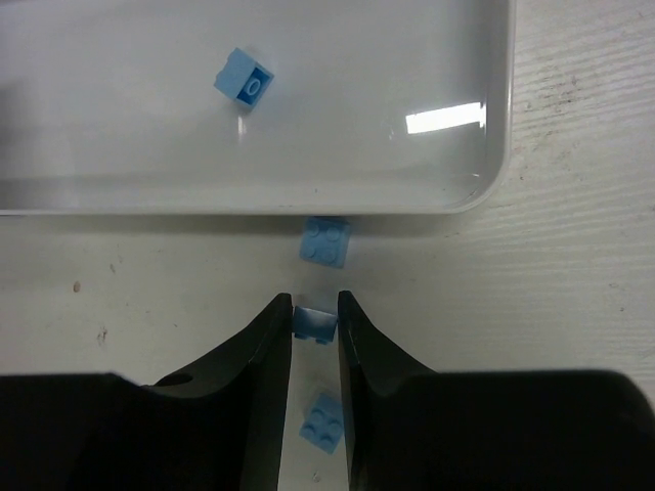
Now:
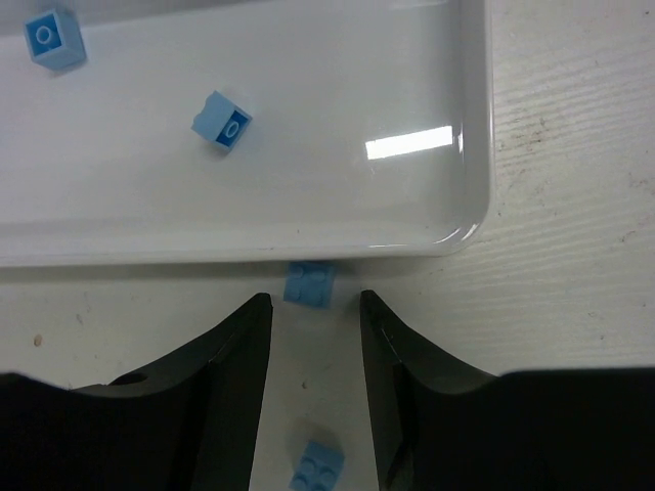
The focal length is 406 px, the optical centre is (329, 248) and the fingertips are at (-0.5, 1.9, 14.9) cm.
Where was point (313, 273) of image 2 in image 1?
[328, 231]
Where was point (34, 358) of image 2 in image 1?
[73, 304]
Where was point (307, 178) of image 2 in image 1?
[326, 138]
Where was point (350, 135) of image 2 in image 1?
[371, 96]
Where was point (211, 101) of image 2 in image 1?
[233, 58]
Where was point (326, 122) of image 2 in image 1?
[348, 82]
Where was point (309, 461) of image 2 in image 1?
[318, 412]
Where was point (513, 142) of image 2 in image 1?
[540, 103]
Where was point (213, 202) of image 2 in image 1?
[235, 158]
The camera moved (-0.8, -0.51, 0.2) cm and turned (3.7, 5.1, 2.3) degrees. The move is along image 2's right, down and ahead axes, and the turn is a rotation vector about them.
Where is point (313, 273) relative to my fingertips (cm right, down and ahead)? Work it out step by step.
Match in image 1: (328, 231)
Lens distortion: small
With the camera's turn undone = (328, 231) rotated by (-3.7, -5.1, -2.3) degrees = (292, 258)
Shift in x = 292 − 313 = -21 px
Pixels from centre = 292 − 329 = -37 px
Depth = (focal length × move right − pixels from centre × move ahead) ÷ shift = (406 × (-0.8) − (-37) × 0.2) ÷ (-21) = (-324.8 − (-7.4)) ÷ (-21) = -317.4 ÷ (-21) = 15.1 cm
Right of the camera = (x − centre x) × depth ÷ focal length = (313 − 329) × 15.1 ÷ 406 = -0.6 cm
Down from the camera = (y − centre y) × depth ÷ focal length = (273 − 248) × 15.1 ÷ 406 = 0.9 cm
Offset = (right, down, depth) − fingertips = (-0.6, 0.9, 15.1) − (-0.5, 1.9, 14.9) = (-0.1, -1.0, 0.2) cm
Between the fingers? maybe
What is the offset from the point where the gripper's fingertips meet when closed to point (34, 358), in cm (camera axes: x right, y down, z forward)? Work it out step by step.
Match in image 1: (73, 304)
Lens distortion: small
With the camera's turn undone = (73, 304) rotated by (-3.7, -5.1, -2.3) degrees = (19, 347)
Shift in x = 19 − 34 = -15 px
Pixels from centre = 19 − 329 = -310 px
Depth = (focal length × move right − pixels from centre × move ahead) ÷ shift = (406 × (-0.8) − (-310) × 0.2) ÷ (-15) = (-324.8 − (-62)) ÷ (-15) = -262.8 ÷ (-15) = 17.5 cm
Right of the camera ≈ -12.9 cm
Down from the camera ≈ 4.8 cm
Offset = (right, down, depth) − fingertips = (-12.9, 4.8, 17.5) − (-0.5, 1.9, 14.9) = (-12.4, 2.9, 2.6) cm
Between the fingers? no
